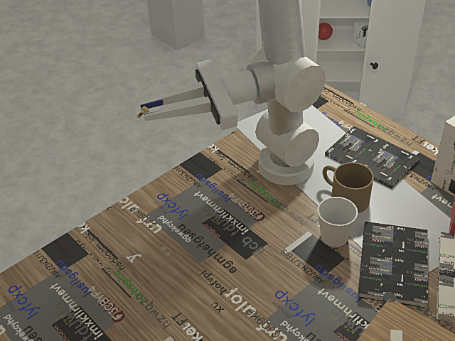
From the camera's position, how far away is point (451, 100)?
3112mm

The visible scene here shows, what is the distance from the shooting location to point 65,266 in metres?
1.364

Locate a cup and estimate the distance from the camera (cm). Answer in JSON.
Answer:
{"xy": [336, 215], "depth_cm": 139.6}

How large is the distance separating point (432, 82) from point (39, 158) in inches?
74.54

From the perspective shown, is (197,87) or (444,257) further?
(444,257)

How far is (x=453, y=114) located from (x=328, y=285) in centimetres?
198.1

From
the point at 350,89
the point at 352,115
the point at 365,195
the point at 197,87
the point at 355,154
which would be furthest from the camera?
the point at 350,89

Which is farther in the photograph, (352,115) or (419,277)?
(352,115)

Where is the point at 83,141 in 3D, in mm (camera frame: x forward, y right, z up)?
(2984, -650, 133)

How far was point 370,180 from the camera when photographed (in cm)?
144.1

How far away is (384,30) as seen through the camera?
2.581m

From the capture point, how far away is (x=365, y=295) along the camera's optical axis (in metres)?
1.276

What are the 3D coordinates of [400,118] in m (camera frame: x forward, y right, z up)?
(3.028, 0.793, 0.239)

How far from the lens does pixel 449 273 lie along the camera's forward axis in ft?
4.241

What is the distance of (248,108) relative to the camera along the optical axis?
3120mm

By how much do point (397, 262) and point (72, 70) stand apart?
8.099 ft

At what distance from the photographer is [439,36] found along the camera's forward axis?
138.61 inches

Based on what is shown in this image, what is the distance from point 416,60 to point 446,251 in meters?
2.217
